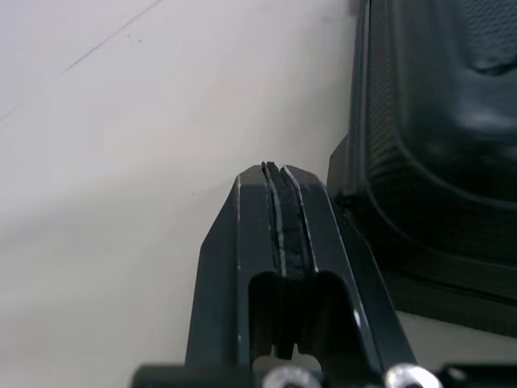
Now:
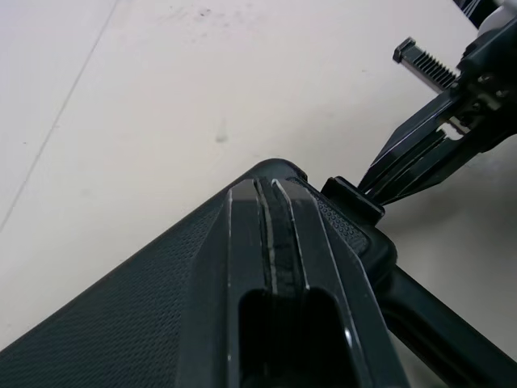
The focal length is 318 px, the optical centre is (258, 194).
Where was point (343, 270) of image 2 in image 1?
on the gripper
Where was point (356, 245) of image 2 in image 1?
on the gripper
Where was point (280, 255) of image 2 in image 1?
on the gripper
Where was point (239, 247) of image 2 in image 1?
on the gripper
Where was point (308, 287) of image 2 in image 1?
on the gripper
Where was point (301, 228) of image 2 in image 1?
on the gripper
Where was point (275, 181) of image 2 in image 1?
on the gripper
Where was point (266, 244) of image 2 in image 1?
on the gripper
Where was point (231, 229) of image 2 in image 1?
on the gripper
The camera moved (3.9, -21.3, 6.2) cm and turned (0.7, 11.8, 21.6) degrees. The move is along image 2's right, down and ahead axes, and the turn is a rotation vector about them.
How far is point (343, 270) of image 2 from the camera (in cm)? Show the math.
Match in image 1: it moves with the camera, so can't triangulate
Estimated depth ≈ 6.1 cm
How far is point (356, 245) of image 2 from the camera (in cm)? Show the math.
Match in image 1: it moves with the camera, so can't triangulate
Estimated depth ≈ 11.1 cm
